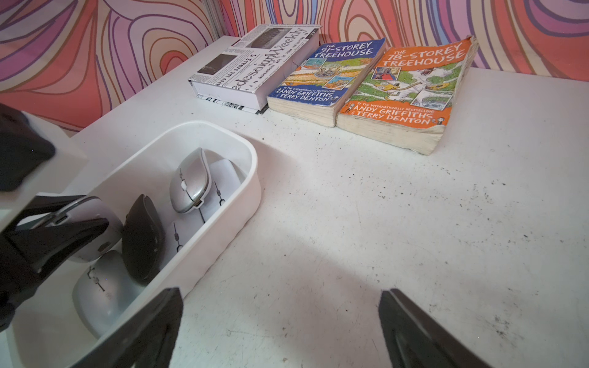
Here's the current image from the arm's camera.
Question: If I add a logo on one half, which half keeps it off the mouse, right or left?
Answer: Right.

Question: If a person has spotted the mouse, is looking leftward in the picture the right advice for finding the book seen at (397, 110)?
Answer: No.

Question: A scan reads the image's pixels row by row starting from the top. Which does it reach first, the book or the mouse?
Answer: The book.

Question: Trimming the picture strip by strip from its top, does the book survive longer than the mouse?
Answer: No.

